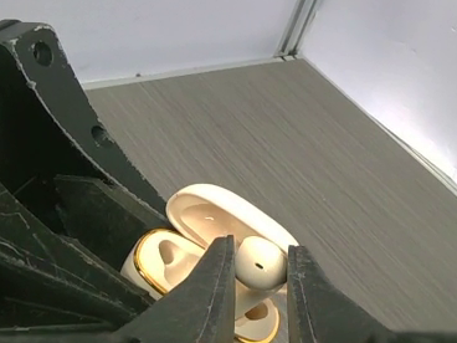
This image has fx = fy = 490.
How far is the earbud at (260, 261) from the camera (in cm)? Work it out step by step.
True size ≈ 1.6 cm
Opposite edges: (260, 237), (260, 290)
Size in the image = 290 - 237 = 53 px
Depth = focal length · true size / size in the image = 490 · 1.6 / 53 = 14.8 cm
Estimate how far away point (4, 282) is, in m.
0.151
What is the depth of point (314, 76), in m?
0.849
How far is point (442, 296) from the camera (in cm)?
57.6
